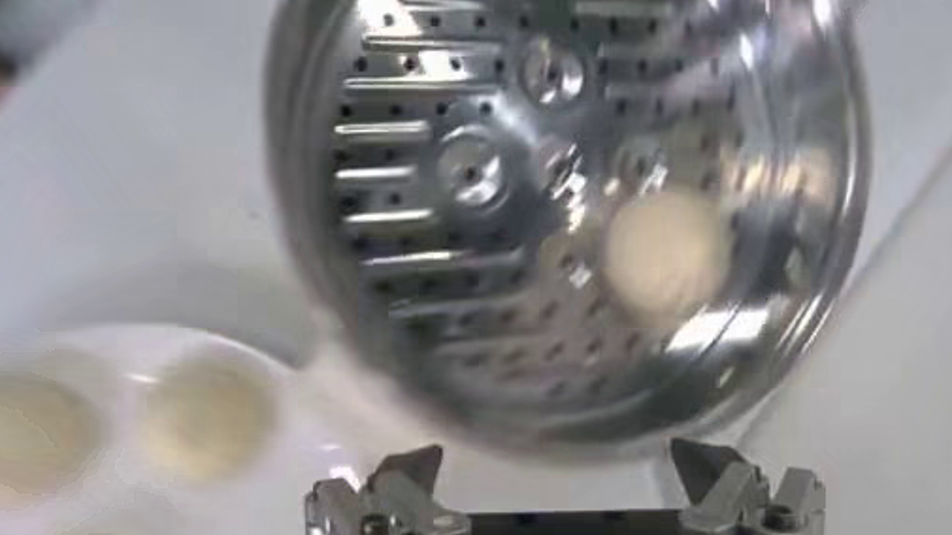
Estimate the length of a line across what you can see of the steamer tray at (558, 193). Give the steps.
True size ≈ 29.6 cm
Opposite edges: (281, 211), (866, 211)
Apparent size = 866 - 281 = 585 px
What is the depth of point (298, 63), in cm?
27.7
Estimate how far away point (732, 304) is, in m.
0.362
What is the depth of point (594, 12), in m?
0.349
